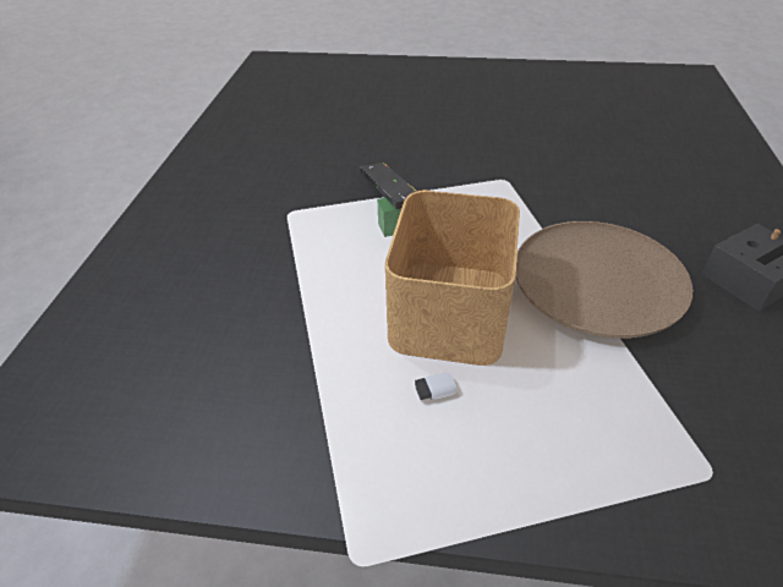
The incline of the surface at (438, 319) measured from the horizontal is 90 degrees.
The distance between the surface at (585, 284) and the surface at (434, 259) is 0.20 m.
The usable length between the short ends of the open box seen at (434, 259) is 0.16 m.
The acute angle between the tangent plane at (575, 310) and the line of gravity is 90 degrees.
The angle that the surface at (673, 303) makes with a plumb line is 68 degrees.
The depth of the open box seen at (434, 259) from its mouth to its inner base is 0.12 m.
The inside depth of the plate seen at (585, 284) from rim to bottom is 0.02 m.
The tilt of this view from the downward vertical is 47 degrees.
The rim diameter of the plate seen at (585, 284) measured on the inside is 0.22 m.
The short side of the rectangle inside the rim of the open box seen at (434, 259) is 0.13 m.
